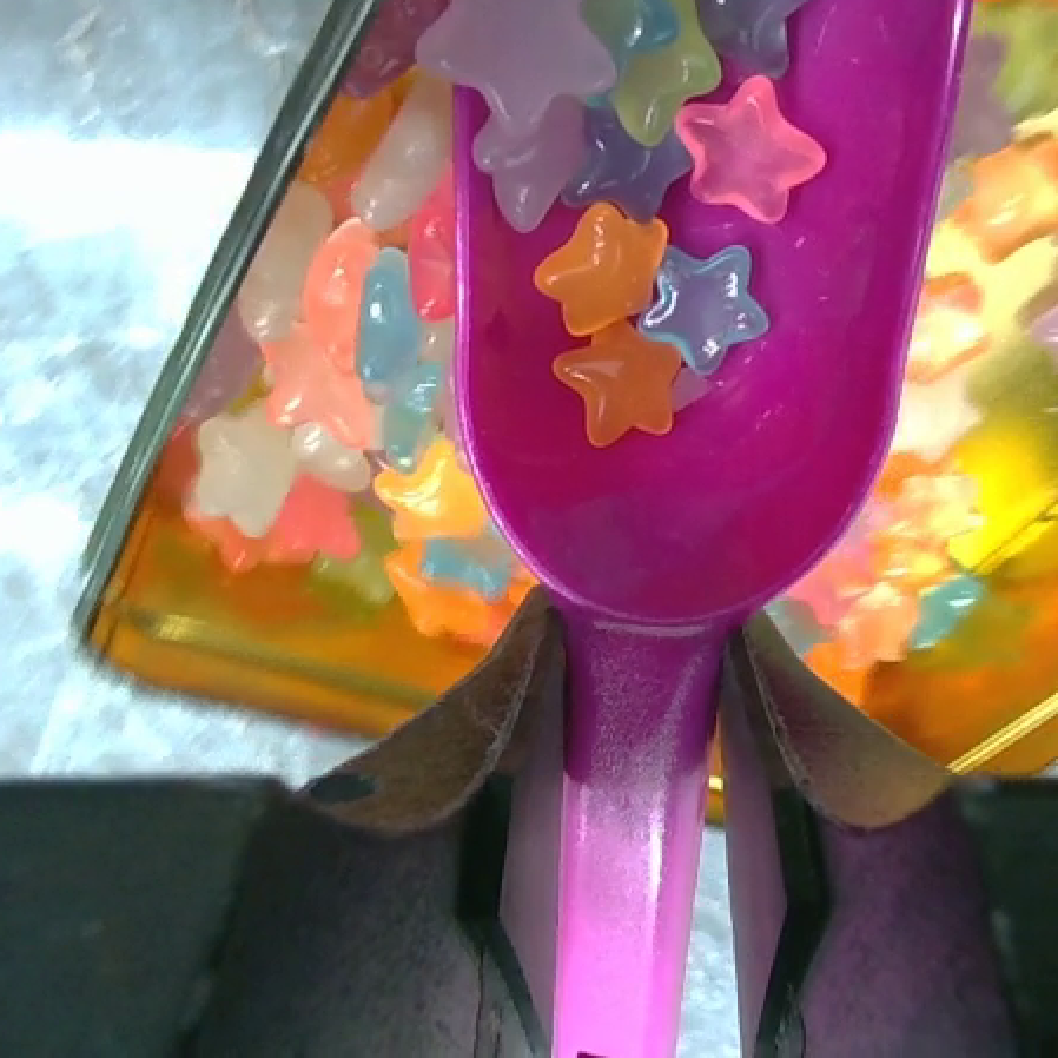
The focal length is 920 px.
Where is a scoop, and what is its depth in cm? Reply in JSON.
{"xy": [653, 538], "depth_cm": 12.4}
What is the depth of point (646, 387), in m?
0.125
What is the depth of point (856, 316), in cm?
12.1
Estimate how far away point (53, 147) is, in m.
0.137
